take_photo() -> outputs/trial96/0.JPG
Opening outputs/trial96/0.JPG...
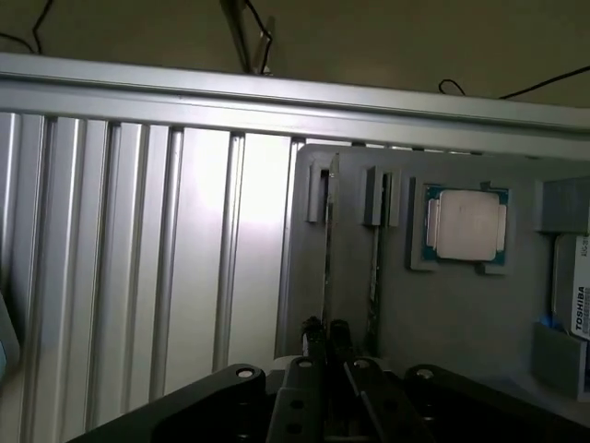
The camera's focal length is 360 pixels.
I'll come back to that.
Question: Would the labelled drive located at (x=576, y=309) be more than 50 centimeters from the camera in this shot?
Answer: no

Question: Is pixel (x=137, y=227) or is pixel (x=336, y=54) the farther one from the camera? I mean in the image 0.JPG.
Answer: pixel (x=336, y=54)

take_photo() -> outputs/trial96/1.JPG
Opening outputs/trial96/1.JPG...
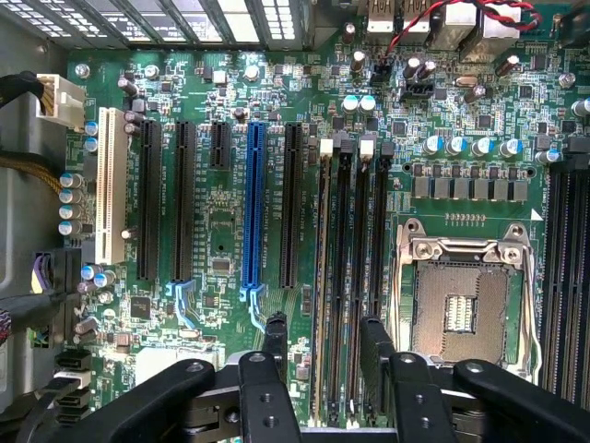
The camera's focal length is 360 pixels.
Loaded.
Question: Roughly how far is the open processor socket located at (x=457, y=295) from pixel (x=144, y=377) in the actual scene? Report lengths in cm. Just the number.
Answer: 18

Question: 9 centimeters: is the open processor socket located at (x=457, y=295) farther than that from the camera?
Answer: yes

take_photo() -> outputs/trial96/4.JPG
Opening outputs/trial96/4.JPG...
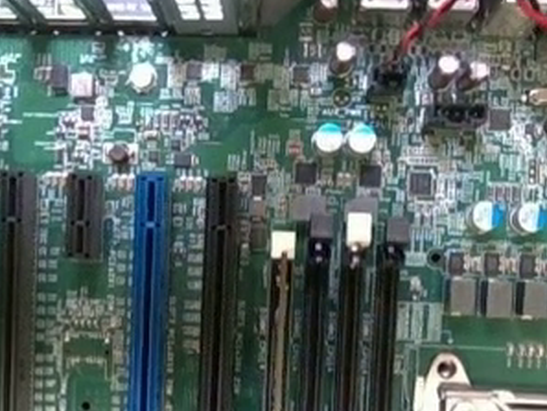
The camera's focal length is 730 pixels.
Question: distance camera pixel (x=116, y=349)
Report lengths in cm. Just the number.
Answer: 21

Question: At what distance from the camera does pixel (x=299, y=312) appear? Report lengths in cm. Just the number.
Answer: 21

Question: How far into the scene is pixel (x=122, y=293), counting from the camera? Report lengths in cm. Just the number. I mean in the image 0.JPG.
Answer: 23

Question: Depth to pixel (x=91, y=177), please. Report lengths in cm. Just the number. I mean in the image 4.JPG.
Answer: 21

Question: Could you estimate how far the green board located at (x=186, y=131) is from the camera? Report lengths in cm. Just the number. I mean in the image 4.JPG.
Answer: 22

